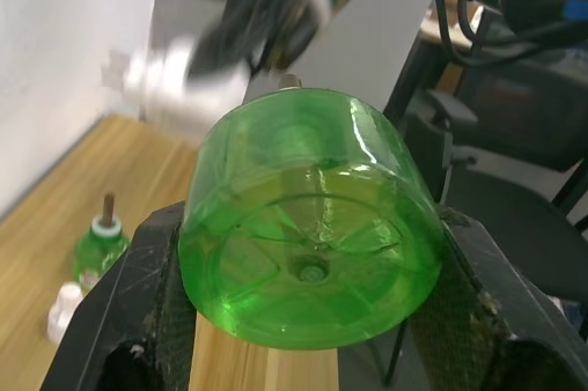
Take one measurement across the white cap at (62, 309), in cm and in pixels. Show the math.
Physical size ≈ 4.1 cm
Edges: (48, 336), (76, 283)
Size in pixels = sqrt((76 - 48)^2 + (336 - 283)^2) = 60 px
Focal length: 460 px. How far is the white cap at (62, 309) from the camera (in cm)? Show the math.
Distance from the camera = focal length * physical size / size in pixels = 460 * 4.1 / 60 = 31.4 cm
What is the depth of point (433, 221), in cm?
6.9
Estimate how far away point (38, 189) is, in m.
0.43
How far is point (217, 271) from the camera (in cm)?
7.3
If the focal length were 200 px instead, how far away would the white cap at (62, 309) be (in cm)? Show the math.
Distance from the camera = focal length * physical size / size in pixels = 200 * 4.1 / 60 = 13.7 cm
